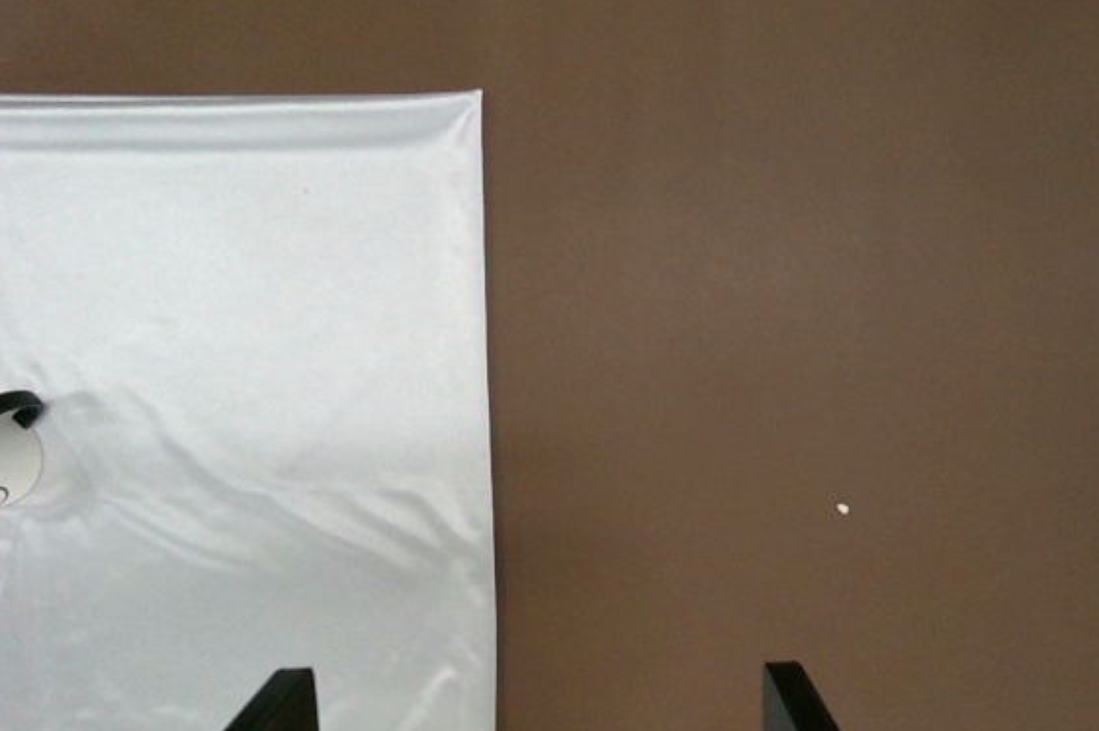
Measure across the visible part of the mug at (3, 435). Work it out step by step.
Actual size: about 9.5 cm
Endpoints: (3, 393), (3, 507)
Apparent size = 507 - 393 = 114 px
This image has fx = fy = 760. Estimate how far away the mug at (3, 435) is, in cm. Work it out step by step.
Distance from the camera = focal length * actual size / apparent size = 760 * 9.5 / 114 = 63.3 cm
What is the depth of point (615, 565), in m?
0.661
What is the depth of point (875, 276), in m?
0.640
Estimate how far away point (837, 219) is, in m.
0.637
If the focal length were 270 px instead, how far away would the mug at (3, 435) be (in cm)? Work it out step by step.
Distance from the camera = focal length * actual size / apparent size = 270 * 9.5 / 114 = 22.5 cm
